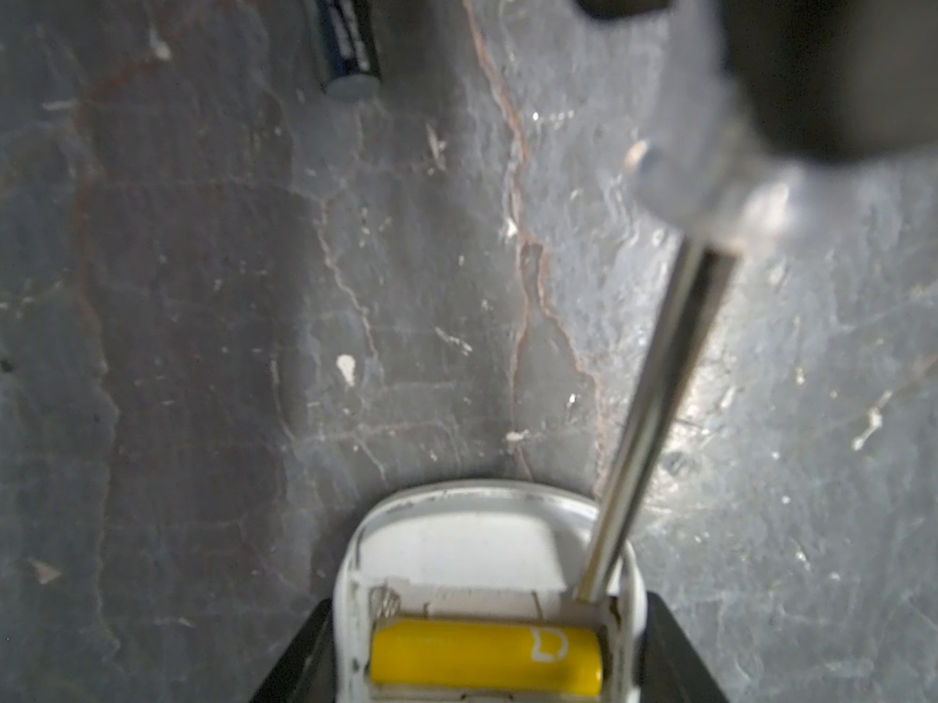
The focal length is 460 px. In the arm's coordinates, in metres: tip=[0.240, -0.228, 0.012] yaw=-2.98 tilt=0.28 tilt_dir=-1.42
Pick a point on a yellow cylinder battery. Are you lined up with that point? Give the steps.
Yellow cylinder battery: pixel (486, 660)
Going straight down, the gripper lands at: (482, 629)
Error right in the image ≈ 0.000 m
Error up in the image ≈ 0.003 m
Image right, in the arm's axes = (cos(yaw), sin(yaw)) = (cos(-2.98), sin(-2.98)) = (-0.987, -0.161)
Image up, in the arm's axes = (-sin(yaw), cos(yaw)) = (0.161, -0.987)
Move = error right × image right + error up × image up = 0.000 × (-0.987, -0.161) + 0.003 × (0.161, -0.987) = (0.000, -0.003) m
New position = tip + move = (0.240, -0.228) + (0.000, -0.003) = (0.240, -0.231) m
Length of the move = √(0.000² + (-0.003)²) = 0.003 m
Lined up (within 0.02 m)? 0.003 < 0.02, so yes
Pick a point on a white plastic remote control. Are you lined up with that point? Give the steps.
White plastic remote control: pixel (462, 543)
Going straight down, the gripper lands at: (482, 629)
Error right in the image ≈ -0.004 m
Error up in the image ≈ 0.024 m
Image right, in the arm's axes = (cos(yaw), sin(yaw)) = (cos(-2.98), sin(-2.98)) = (-0.987, -0.161)
Image up, in the arm's axes = (-sin(yaw), cos(yaw)) = (0.161, -0.987)
Move = error right × image right + error up × image up = -0.004 × (-0.987, -0.161) + 0.024 × (0.161, -0.987) = (0.008, -0.023) m
New position = tip + move = (0.240, -0.228) + (0.008, -0.023) = (0.248, -0.251) m
Length of the move = √(0.008² + (-0.023)²) = 0.024 m
Lined up (within 0.02 m)? 0.024 ≥ 0.02, so no
